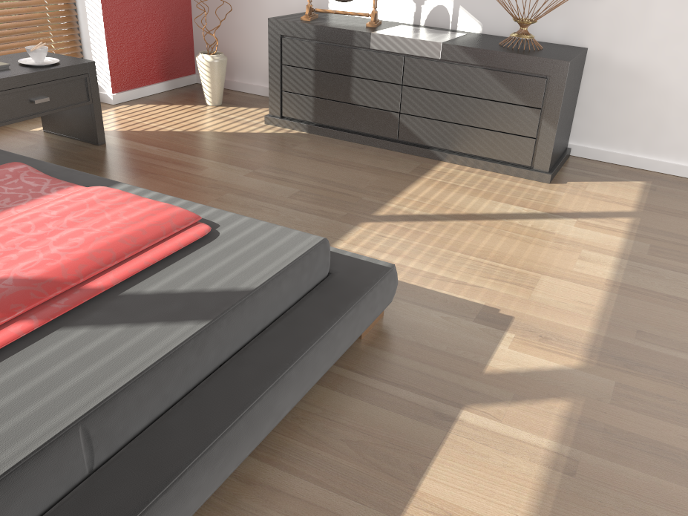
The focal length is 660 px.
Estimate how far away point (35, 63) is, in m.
3.14
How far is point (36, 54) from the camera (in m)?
3.10
